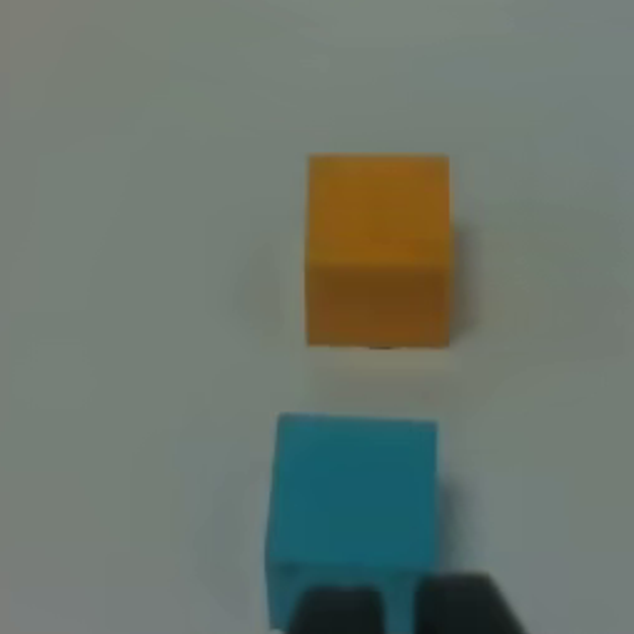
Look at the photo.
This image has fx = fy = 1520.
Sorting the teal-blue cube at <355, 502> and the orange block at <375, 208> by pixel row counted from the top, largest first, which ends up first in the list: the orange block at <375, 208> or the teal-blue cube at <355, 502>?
the teal-blue cube

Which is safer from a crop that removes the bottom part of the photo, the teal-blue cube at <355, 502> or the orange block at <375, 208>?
the orange block

